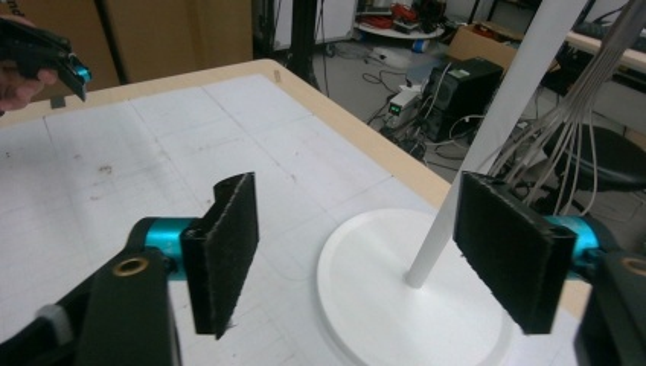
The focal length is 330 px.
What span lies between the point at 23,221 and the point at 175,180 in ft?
0.53

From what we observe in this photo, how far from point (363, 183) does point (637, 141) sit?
1978 mm

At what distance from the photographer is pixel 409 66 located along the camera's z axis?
243.1 cm

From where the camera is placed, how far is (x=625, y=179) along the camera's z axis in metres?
0.93

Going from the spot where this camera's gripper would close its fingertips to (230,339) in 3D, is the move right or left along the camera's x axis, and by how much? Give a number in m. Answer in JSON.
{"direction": "left", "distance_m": 0.091}

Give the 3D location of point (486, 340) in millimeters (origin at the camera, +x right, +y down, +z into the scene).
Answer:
(148, 143, 297)

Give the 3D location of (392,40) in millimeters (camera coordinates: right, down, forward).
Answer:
(596, -1212, 2818)

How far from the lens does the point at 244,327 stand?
303 millimetres

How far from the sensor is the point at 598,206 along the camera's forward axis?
1506mm

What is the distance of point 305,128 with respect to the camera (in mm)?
564

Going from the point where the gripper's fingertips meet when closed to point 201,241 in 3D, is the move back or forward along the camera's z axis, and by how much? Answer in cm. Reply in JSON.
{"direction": "back", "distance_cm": 4.5}

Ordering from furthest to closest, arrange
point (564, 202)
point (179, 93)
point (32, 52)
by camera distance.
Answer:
point (564, 202), point (179, 93), point (32, 52)

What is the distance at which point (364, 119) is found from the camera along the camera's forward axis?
1.85 meters

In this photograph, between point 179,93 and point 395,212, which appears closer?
point 395,212

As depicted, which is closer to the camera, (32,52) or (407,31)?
(32,52)

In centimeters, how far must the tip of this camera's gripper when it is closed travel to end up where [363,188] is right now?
35.3

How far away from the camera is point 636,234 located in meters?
1.40

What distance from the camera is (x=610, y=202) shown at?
1.54m

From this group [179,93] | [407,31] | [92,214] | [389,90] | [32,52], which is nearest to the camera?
[32,52]

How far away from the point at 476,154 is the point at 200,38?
6.211 ft

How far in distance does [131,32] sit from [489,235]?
1.90 metres

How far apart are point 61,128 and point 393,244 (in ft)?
1.68

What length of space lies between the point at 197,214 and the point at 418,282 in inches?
10.37

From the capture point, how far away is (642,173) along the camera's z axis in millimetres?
942

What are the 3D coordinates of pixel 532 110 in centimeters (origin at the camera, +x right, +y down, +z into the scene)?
(131.0, -44.8, 205.2)

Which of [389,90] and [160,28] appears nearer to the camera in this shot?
[160,28]

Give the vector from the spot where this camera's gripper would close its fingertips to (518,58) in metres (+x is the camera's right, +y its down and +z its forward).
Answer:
(0.101, -0.076, 0.072)
